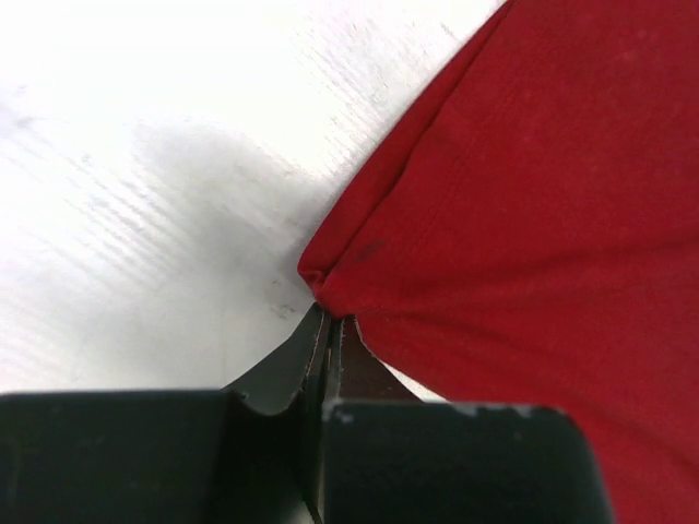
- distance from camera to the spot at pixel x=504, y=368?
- Approximately 19.3 centimetres
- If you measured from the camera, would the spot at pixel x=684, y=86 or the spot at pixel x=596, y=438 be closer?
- The spot at pixel x=684, y=86
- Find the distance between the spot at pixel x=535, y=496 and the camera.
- Approximately 2.9 centimetres
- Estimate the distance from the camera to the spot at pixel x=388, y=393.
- Approximately 7.7 centimetres
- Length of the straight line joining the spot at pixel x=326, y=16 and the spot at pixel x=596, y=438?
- Approximately 23.0 centimetres
